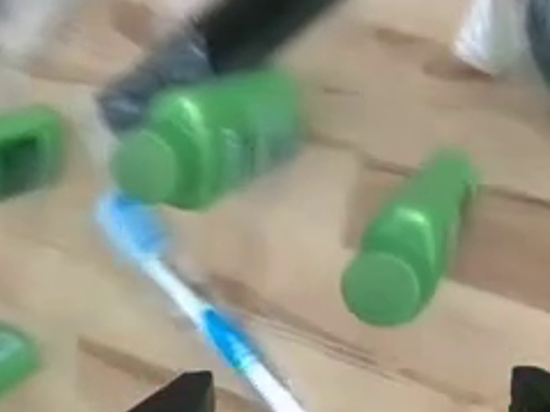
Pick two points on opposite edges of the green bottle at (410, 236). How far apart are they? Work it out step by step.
Real size ≈ 2.5 cm
Edges: (374, 217), (449, 257)
Size in pixels = √((449 - 374)² + (257 - 217)²) = 85 px
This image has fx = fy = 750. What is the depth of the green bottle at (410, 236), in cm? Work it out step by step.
Distance from the camera = focal length · real size / size in pixels = 750 · 2.5 / 85 = 22.1 cm
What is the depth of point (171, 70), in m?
0.301
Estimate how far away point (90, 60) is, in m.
0.318
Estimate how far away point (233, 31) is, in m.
0.287
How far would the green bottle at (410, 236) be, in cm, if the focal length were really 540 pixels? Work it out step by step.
Distance from the camera = focal length · real size / size in pixels = 540 · 2.5 / 85 = 15.9 cm
